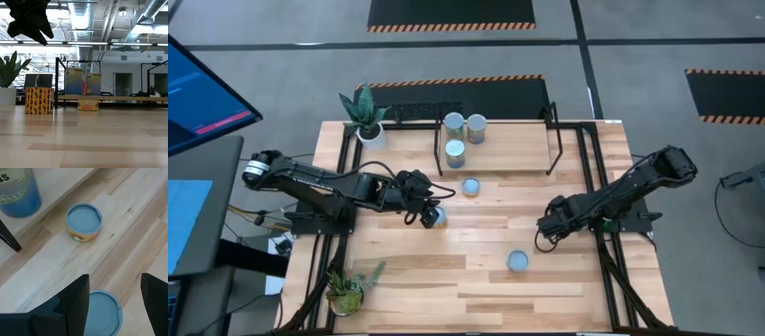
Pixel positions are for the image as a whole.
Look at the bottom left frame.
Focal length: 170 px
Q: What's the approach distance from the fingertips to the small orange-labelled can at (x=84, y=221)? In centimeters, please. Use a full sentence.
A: Along where the gripper points, the separation between its tips and the small orange-labelled can at (x=84, y=221) is 20.3 centimeters.
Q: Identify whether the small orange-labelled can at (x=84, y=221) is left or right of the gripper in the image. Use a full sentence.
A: To grasp the small orange-labelled can at (x=84, y=221), the jaws have to slide left.
